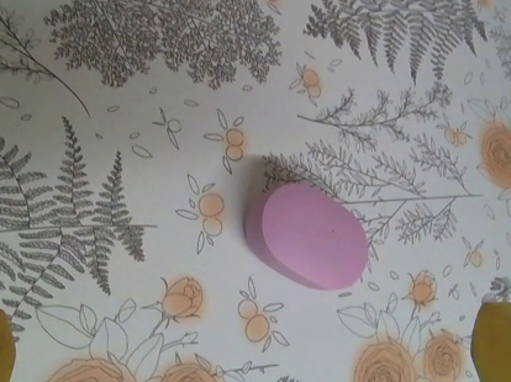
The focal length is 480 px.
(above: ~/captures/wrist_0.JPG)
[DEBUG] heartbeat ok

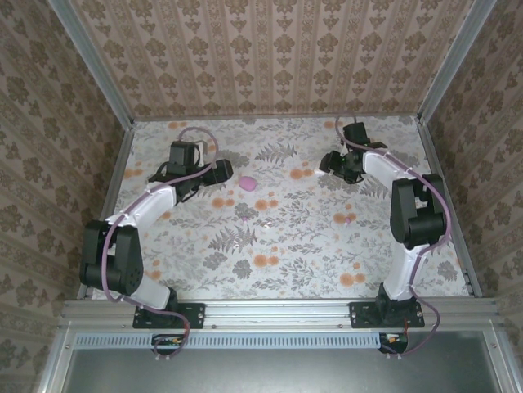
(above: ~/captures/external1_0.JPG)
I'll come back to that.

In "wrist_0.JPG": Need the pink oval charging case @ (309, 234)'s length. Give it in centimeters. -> 6.1 cm
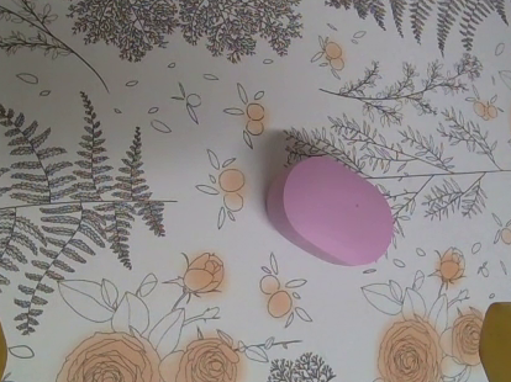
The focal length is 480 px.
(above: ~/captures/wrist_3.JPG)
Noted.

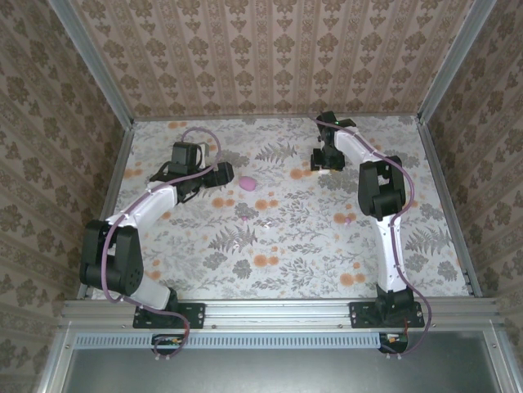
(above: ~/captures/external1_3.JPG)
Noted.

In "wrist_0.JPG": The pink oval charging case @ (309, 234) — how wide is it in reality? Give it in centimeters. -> 4.1 cm
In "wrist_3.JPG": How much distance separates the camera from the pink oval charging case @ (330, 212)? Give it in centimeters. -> 21.3 cm
